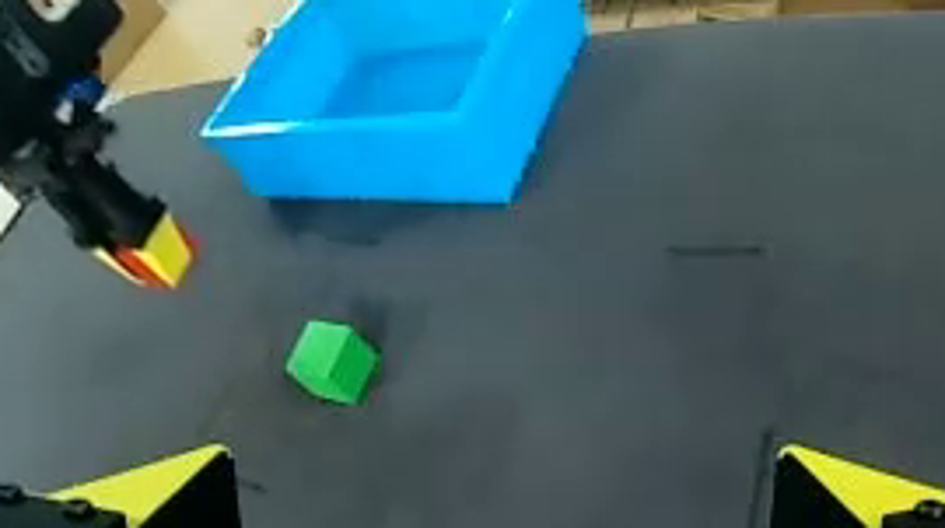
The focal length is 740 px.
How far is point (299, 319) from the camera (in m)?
0.42
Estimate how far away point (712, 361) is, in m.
0.30
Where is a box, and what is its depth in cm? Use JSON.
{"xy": [397, 134], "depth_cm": 39.7}
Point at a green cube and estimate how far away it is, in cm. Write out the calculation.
Position in the image: (327, 361)
Edges: (295, 337), (368, 385)
Span in the image = sqrt((368 - 295)**2 + (385 - 337)**2) = 87 px
Actual span ~ 4.5 cm
Depth = focal length * actual span / span in the image = 740 * 4.5 / 87 = 38.3 cm
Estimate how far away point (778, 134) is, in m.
0.38
